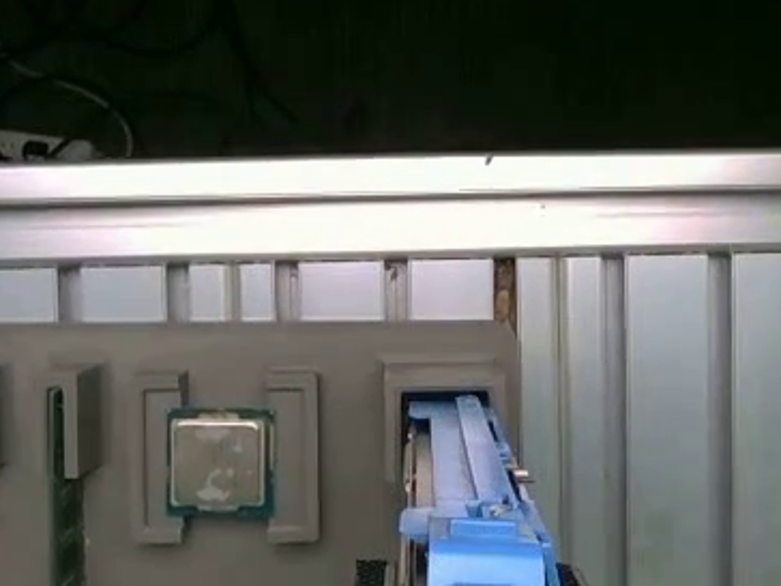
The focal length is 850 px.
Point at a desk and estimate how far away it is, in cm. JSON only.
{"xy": [769, 391], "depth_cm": 31.8}
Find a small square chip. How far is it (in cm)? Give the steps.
Pixel: (219, 460)
Opposite edges: (166, 463), (271, 463)
Apparent size = 271 - 166 = 105 px
True size ~ 3.6 cm
Depth = focal length * true size / apparent size = 850 * 3.6 / 105 = 29.1 cm
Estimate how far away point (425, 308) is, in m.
0.313
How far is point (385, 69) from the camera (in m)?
1.137
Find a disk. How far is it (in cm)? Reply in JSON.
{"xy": [460, 464], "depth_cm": 19.1}
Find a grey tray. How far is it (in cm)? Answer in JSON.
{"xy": [337, 359], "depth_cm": 30.5}
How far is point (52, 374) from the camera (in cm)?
28.2
